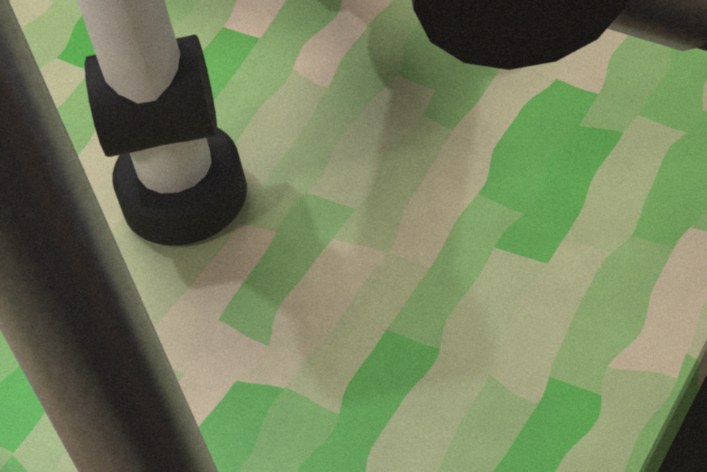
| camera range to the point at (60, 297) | 0.63 m |
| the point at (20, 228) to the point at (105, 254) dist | 0.04 m |
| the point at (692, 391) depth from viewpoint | 1.12 m |
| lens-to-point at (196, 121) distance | 1.15 m |
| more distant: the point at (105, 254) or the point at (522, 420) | the point at (522, 420) |
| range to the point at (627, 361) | 1.11 m |
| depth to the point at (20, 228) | 0.61 m |
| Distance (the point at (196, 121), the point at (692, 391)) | 0.33 m |
